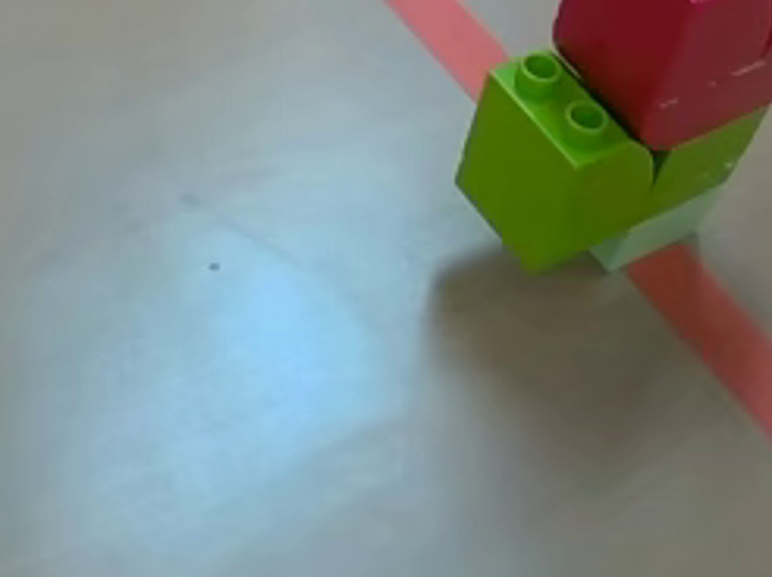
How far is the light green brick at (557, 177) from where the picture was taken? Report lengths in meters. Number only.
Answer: 0.259
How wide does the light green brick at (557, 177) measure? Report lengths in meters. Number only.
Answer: 0.044
